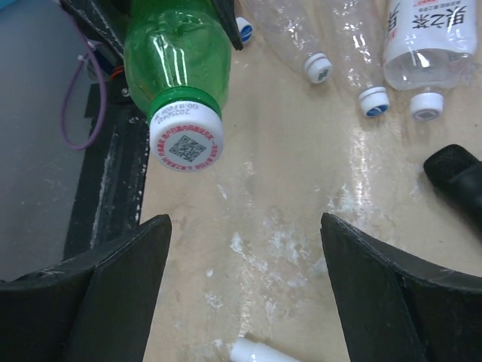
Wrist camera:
If the green bottle seen at <178, 45> were moved to the other side of the black microphone, which way would it travel in the picture, right or left? Answer: right
If a ripple spread out evenly in all directions from the camera, which object would it pass second, the green bottle seen at <178, 45> or the black microphone? Answer: the black microphone
Were the black microphone dragged directly toward the gripper, would it drift left or right in this view? Answer: left
If I tell someone to run a cable straight from the camera to one object, which needs more cable, the black microphone or the white cap seen at <184, 128>? Answer: the black microphone
